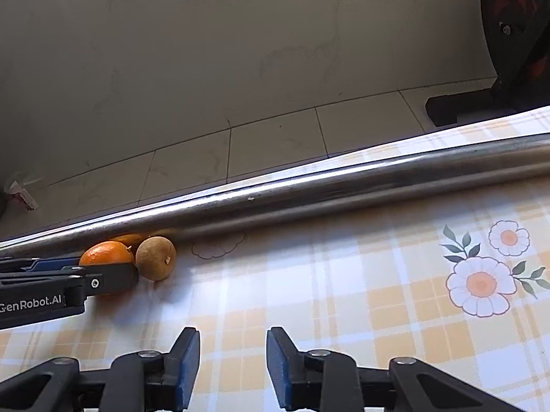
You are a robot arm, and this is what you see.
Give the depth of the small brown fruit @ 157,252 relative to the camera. Its depth is about 25.0 cm.
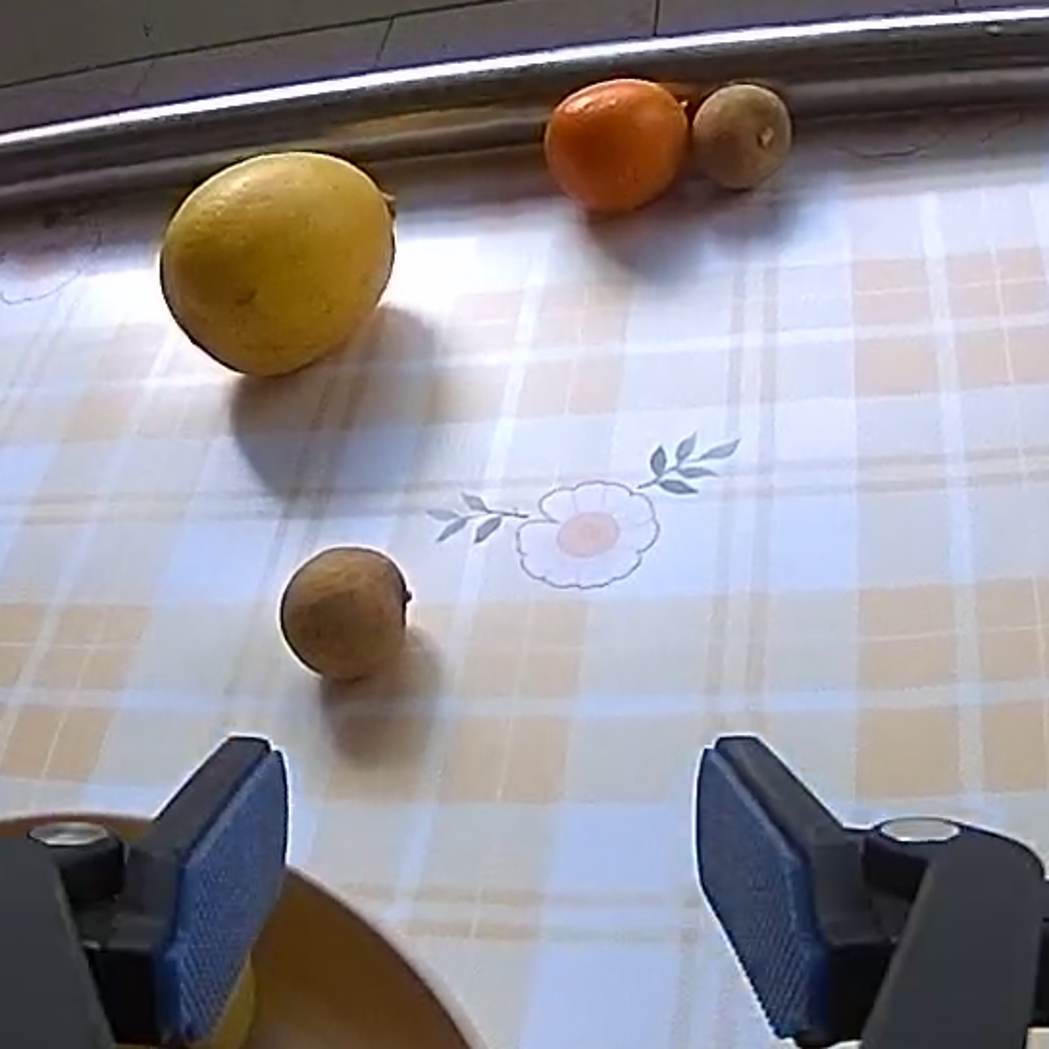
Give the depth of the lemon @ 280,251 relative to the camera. Its depth is about 34.9 cm.
